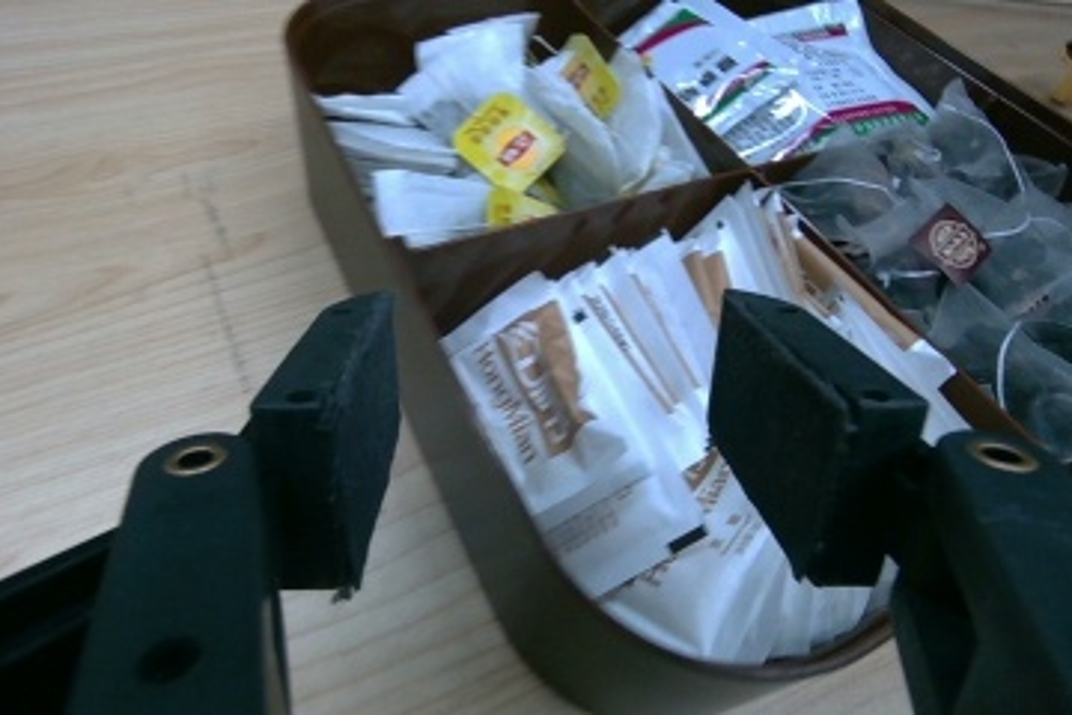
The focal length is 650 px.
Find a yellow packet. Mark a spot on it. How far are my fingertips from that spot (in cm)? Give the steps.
Where the fingertips would meet: pixel (570, 369), depth ≈ 11.2 cm
Yellow packet: pixel (510, 141), depth ≈ 21.6 cm
Forward = object depth - fingertip depth = 21.6 - 11.2 = 10.4 cm
Right of the fingertips ≈ -1.1 cm
Down from the fingertips ≈ -7.4 cm
Total distance = sqrt(forward^2 + right^2 + down^2) = sqrt(10.4^2 + (-1.1)^2 + (-7.4)^2) = 12.8 cm
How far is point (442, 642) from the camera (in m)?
0.163
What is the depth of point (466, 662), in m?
0.160
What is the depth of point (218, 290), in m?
0.221
